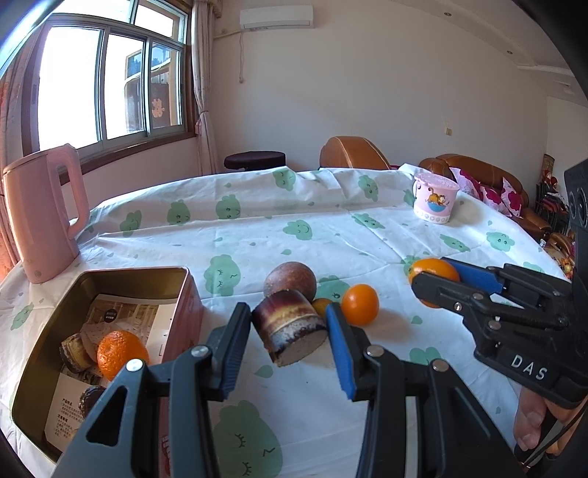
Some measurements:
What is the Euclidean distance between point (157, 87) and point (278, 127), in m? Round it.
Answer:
Approx. 1.35 m.
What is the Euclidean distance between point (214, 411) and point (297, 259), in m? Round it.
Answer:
Approx. 0.20 m.
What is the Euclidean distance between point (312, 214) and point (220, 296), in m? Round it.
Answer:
Approx. 0.24 m.
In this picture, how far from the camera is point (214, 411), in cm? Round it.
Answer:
Approx. 12 cm.
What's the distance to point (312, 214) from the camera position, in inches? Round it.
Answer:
Approx. 16 in.
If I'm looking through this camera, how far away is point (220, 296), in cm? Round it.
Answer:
Approx. 22 cm.
